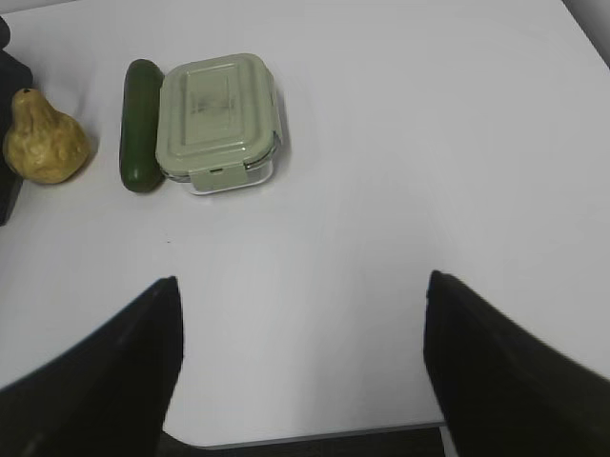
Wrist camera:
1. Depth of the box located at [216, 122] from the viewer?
It's roughly 39.8 centimetres from the lens.
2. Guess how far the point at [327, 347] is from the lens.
Roughly 33.6 centimetres.
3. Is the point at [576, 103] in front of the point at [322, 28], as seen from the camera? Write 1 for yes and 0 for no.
1
